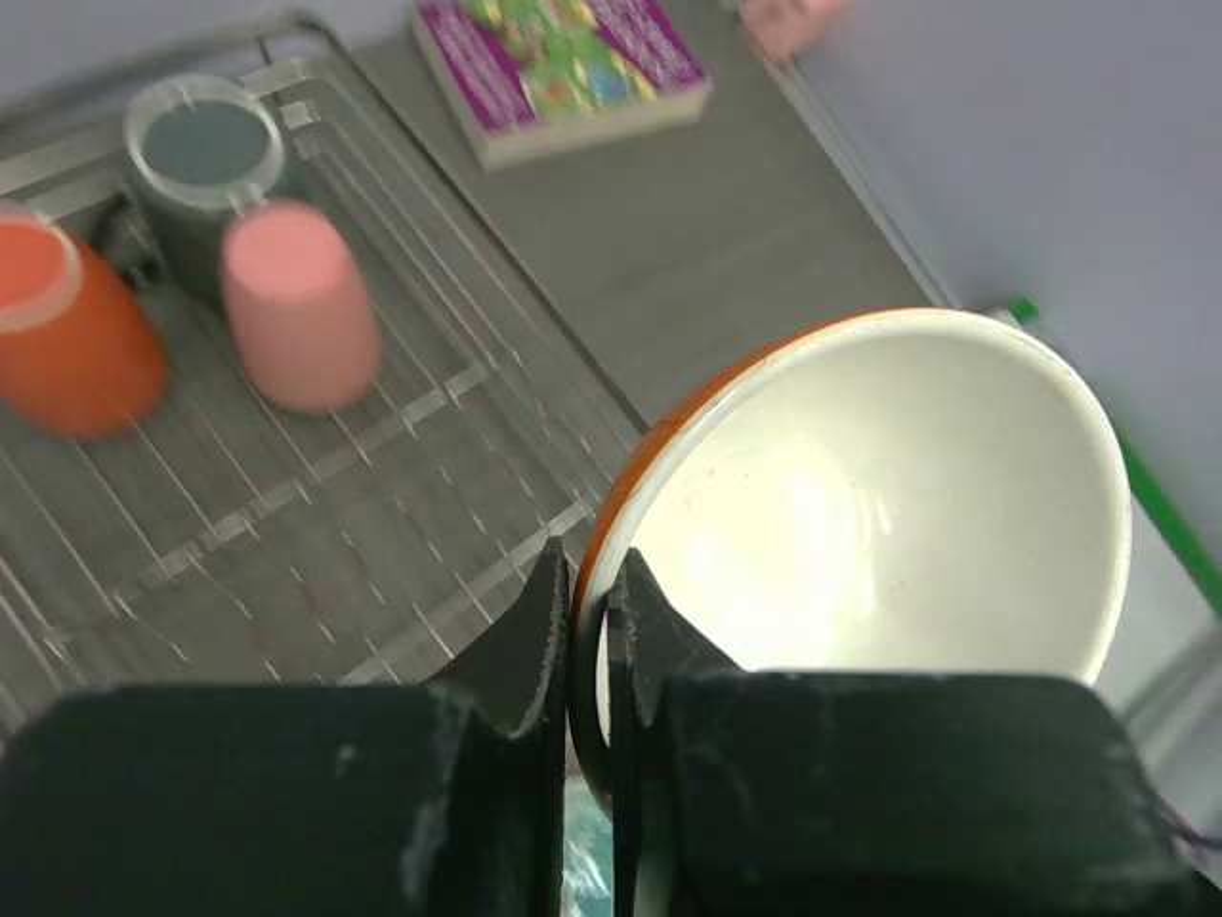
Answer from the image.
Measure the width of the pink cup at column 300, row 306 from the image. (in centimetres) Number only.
7.0

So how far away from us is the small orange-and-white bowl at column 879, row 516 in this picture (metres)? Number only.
0.172

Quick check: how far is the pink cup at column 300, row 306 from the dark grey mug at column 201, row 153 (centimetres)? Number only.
10.3

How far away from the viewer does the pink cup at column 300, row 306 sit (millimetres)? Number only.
353

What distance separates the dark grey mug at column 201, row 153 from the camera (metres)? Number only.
0.373

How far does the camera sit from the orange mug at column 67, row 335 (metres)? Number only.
0.330

